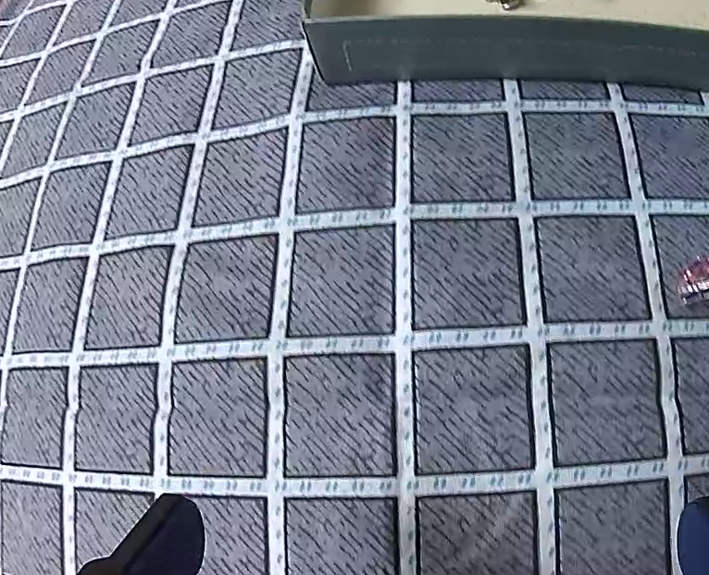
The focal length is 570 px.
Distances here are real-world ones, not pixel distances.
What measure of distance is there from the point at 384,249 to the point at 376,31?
0.075 meters

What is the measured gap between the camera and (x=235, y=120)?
0.216m

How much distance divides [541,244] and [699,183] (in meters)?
0.064

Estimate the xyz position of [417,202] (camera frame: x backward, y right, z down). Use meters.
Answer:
(-0.185, 0.020, -0.028)

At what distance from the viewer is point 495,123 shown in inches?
7.56

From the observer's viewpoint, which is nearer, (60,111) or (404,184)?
(404,184)

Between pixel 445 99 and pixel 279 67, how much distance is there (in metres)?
0.070

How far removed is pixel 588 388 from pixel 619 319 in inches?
0.95

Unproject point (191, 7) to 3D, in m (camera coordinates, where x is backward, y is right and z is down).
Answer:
(-0.249, -0.084, -0.137)

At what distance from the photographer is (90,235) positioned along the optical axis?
20.9 cm

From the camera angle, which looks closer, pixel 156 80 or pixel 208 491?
pixel 208 491

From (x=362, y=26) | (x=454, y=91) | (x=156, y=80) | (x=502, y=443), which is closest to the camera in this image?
(x=502, y=443)

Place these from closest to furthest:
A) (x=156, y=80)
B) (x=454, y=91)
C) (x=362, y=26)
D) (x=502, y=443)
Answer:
(x=502, y=443)
(x=362, y=26)
(x=454, y=91)
(x=156, y=80)

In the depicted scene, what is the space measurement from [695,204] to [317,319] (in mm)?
132

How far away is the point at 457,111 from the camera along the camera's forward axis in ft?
0.647

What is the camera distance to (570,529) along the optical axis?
0.141 meters

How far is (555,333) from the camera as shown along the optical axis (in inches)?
6.35

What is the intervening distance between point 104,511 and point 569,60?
22.4 cm

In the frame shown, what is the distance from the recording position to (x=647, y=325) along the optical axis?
157 mm

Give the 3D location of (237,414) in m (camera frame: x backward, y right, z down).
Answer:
(-0.171, -0.037, 0.038)

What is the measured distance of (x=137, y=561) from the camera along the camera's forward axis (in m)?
0.081

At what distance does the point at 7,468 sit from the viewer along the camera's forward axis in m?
0.181
